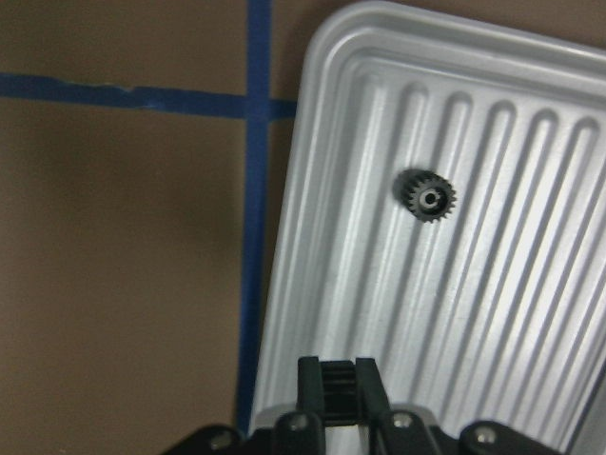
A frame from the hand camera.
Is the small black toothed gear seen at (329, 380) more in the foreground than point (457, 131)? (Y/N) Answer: Y
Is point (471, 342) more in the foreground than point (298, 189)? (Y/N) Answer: N
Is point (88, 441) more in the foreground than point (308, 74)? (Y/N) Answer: N
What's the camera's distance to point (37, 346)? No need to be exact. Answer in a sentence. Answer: Point (37, 346) sits 22 cm from the camera.
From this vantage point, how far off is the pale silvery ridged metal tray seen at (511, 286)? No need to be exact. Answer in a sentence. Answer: The depth of the pale silvery ridged metal tray seen at (511, 286) is 22 cm.
